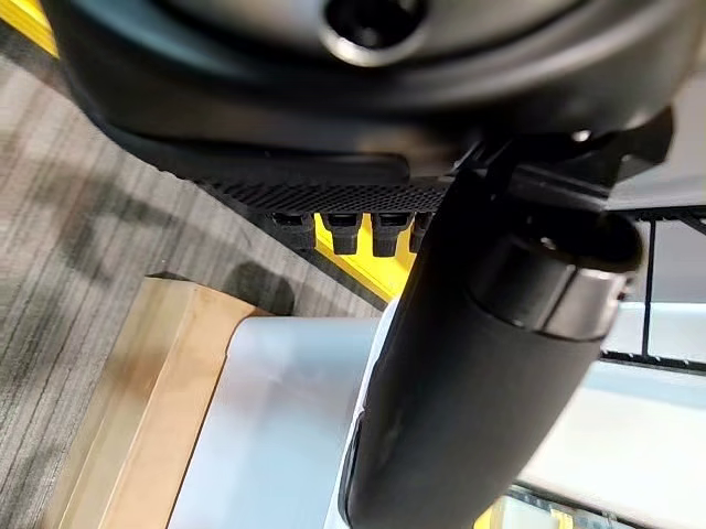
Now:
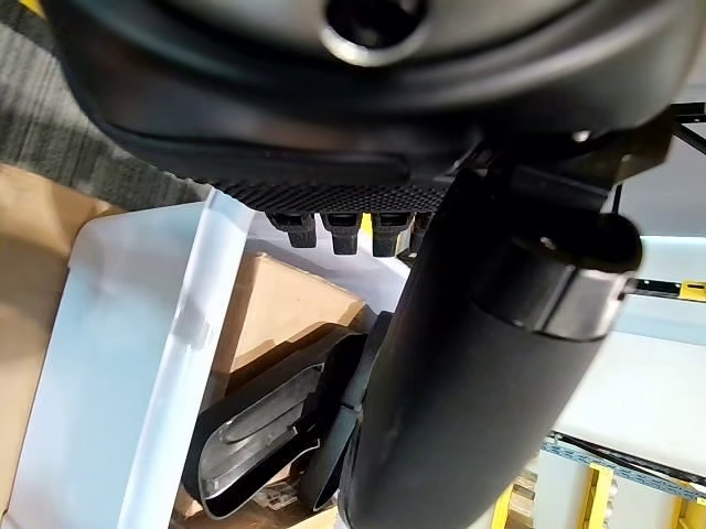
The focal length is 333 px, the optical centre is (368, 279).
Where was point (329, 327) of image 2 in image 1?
hidden
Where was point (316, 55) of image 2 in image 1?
on the gripper
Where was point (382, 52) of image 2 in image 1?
on the gripper
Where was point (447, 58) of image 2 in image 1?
on the gripper
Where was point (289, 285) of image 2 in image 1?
hidden
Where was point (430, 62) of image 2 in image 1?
on the gripper
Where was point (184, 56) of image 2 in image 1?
on the gripper
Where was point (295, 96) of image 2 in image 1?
on the gripper
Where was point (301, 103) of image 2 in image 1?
on the gripper
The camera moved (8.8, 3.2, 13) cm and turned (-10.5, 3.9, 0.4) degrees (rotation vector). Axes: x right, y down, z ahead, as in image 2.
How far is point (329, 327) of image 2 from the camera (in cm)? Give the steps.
Match in image 1: hidden, so can't triangulate
Depth by eye ≈ 49.6 cm
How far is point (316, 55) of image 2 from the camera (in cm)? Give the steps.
Match in image 1: it moves with the camera, so can't triangulate
Depth by eye ≈ 4.4 cm
